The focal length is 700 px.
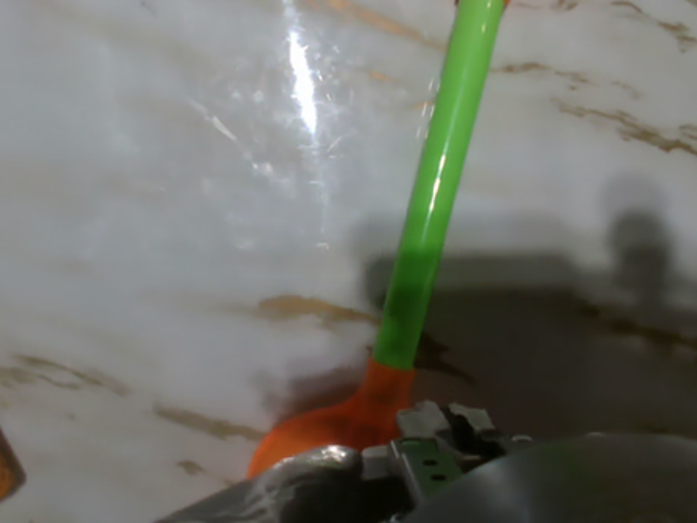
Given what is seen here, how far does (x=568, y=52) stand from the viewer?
33.0 cm

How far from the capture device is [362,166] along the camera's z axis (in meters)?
0.334

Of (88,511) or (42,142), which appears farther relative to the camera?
(88,511)

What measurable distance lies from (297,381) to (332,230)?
0.252 ft

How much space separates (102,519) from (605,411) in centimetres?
25.6

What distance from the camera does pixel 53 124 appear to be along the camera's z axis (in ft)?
1.073

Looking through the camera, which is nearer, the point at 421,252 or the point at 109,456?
the point at 421,252

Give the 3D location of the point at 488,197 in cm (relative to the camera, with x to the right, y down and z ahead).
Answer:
(6.6, -3.0, 33.7)

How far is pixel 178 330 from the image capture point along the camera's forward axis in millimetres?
341

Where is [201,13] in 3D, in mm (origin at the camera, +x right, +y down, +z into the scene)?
(-67, -114, 323)

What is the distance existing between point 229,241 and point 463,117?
12.2cm

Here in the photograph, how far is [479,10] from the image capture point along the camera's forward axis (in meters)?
0.303

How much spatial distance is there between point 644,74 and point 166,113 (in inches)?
8.72

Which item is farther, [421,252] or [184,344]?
[184,344]

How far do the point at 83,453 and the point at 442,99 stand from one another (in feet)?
0.798

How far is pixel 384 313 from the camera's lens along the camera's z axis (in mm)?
323

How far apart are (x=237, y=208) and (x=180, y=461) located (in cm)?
13.0

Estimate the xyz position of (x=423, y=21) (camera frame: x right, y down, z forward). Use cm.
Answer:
(3.4, -11.0, 32.6)

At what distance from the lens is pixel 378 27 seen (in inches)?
12.84

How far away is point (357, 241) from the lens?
0.338 meters

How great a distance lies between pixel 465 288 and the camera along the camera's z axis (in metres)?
0.342
